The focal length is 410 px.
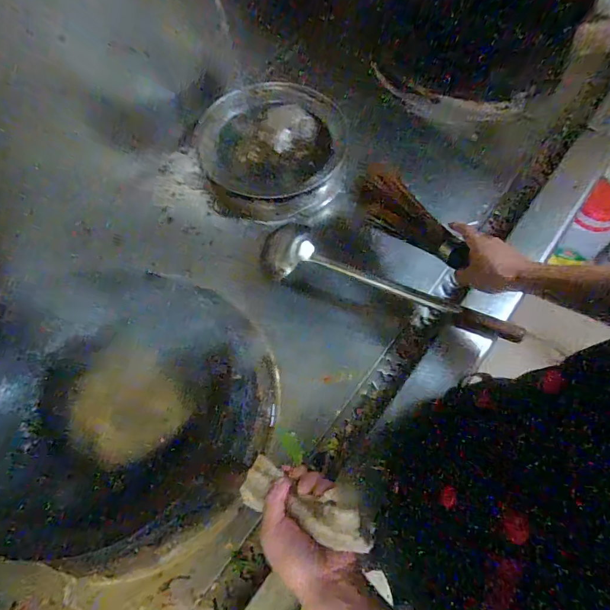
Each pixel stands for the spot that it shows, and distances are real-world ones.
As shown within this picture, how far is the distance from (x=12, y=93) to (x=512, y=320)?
87.7 centimetres

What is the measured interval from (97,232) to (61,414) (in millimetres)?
343

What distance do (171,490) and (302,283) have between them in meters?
0.39

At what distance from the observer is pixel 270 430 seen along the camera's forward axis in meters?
0.66

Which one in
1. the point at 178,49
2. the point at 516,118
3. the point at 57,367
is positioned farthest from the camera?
the point at 516,118

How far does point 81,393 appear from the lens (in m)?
0.64

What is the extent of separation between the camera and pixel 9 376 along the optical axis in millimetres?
620

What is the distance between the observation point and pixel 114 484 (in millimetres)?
610

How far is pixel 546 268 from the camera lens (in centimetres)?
53.2

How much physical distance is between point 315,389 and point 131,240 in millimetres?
449

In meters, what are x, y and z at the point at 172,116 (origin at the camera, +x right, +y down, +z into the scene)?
(-0.280, -0.397, 0.892)

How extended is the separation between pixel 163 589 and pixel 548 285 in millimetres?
667

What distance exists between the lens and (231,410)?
67.9 cm

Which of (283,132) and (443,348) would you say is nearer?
(443,348)

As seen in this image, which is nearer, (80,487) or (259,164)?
(80,487)

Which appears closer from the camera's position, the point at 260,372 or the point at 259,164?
the point at 260,372

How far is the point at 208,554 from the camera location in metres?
0.59

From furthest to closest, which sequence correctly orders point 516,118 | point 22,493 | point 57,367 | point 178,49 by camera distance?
point 516,118 → point 178,49 → point 57,367 → point 22,493

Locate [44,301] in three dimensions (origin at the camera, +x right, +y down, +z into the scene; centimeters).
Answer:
(-41.5, -0.6, 67.0)

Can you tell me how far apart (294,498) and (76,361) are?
454mm

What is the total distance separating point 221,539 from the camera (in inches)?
23.60

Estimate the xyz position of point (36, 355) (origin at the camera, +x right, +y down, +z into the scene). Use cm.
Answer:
(-40.9, 7.7, 64.0)

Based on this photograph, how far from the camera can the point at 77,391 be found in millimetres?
641
